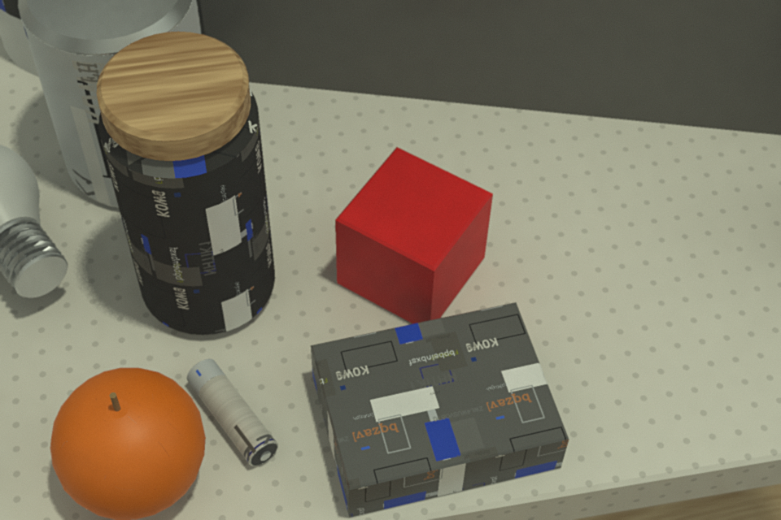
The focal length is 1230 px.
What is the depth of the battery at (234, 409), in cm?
50.6
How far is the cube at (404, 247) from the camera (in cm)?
55.8
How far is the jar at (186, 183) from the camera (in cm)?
48.1
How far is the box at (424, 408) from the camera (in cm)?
50.3
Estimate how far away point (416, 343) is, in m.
0.515
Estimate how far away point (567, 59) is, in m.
0.599
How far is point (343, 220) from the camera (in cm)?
52.4
